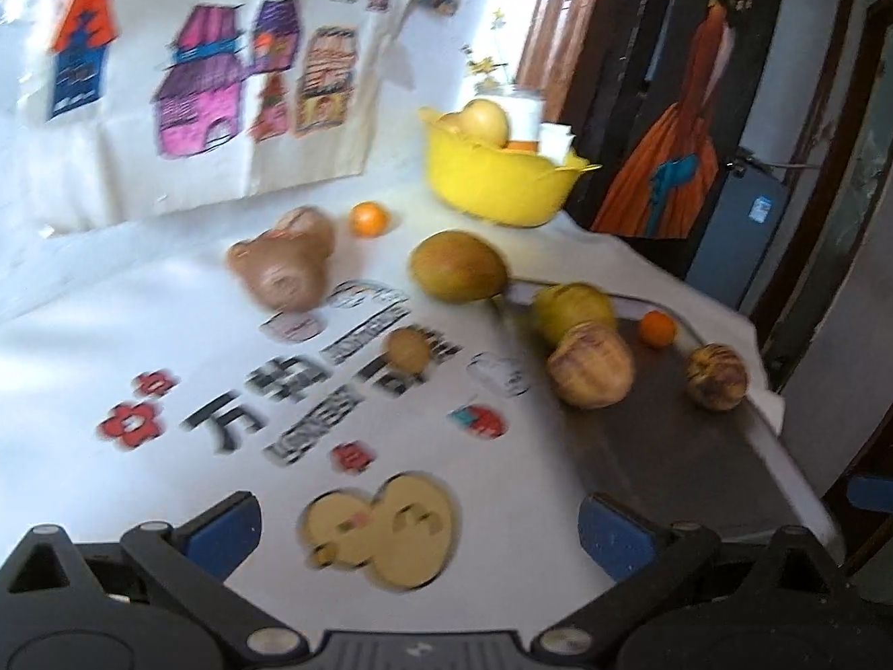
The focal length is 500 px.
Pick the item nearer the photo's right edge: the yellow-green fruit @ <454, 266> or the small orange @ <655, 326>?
The small orange
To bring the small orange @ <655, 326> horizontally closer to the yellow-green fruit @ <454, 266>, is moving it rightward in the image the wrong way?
Yes
